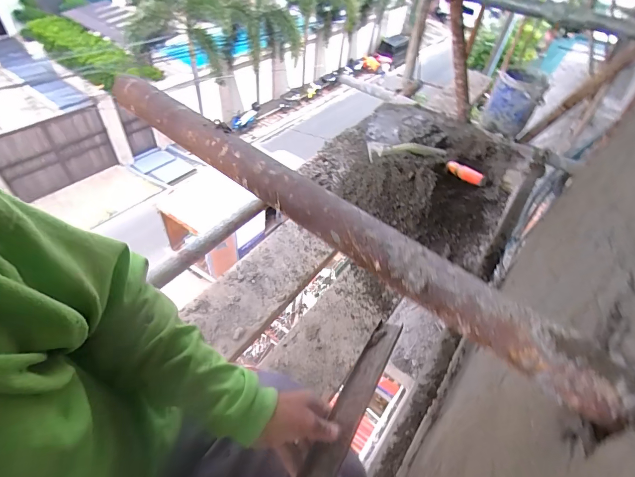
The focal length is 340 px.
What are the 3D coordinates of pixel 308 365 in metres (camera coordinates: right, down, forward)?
(-0.017, 0.249, 0.667)

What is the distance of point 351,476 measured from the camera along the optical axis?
0.517 meters

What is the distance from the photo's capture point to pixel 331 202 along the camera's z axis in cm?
34.0

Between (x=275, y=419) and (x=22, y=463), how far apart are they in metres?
0.231

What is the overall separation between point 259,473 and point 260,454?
21 millimetres

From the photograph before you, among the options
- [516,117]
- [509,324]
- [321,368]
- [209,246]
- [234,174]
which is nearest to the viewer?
[509,324]

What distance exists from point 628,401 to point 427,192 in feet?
2.293

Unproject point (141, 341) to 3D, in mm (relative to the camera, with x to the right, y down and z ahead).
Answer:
(-172, 100, 333)

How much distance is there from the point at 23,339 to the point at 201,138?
0.283 metres

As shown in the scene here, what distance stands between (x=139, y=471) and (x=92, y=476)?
0.129m

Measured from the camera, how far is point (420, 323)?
6.223 ft

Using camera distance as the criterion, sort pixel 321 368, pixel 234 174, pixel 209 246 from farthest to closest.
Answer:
1. pixel 209 246
2. pixel 321 368
3. pixel 234 174

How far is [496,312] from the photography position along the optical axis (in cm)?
27.2

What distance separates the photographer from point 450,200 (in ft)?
3.034

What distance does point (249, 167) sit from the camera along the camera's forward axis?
376 millimetres

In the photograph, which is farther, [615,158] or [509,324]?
[615,158]

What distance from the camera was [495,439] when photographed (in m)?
0.383

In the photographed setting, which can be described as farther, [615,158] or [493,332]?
[615,158]

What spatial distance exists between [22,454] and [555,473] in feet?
1.102

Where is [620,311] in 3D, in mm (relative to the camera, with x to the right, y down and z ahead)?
(273, 66, 308)

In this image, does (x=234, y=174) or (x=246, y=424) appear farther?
(x=234, y=174)

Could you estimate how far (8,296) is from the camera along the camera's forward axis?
161 millimetres

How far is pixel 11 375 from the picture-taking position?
0.525 feet
